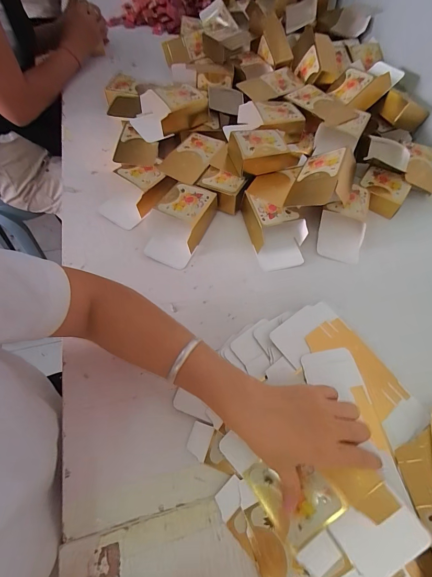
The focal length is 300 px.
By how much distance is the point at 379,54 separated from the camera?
666 mm

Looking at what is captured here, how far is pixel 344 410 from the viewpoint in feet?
0.943

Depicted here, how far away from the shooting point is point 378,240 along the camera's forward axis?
49.8cm

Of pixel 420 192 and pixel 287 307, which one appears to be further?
pixel 420 192

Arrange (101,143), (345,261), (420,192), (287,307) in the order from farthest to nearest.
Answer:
(101,143) → (420,192) → (345,261) → (287,307)

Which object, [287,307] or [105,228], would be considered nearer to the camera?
[287,307]

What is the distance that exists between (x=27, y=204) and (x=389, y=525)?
3.239ft

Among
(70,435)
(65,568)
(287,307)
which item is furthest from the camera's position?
(287,307)

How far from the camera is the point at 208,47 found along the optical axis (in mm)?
727

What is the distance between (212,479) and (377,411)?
204 mm

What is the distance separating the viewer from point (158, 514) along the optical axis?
300 mm

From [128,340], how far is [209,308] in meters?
0.145

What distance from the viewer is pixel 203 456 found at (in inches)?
12.91

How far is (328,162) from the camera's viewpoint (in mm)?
481

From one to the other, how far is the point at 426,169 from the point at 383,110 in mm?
164

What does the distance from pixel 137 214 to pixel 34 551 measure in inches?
16.39

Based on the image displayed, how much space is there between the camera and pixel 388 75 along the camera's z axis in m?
0.571

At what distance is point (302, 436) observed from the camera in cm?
26.9

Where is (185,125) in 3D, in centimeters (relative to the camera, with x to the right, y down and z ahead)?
(-5.8, -31.4, 58.5)

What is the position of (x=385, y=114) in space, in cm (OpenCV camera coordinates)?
(34.7, -35.7, 62.0)

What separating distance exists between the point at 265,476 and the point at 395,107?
0.704 m

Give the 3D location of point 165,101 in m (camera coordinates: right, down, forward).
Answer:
(-0.094, -0.344, 0.558)

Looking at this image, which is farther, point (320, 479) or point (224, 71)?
point (224, 71)
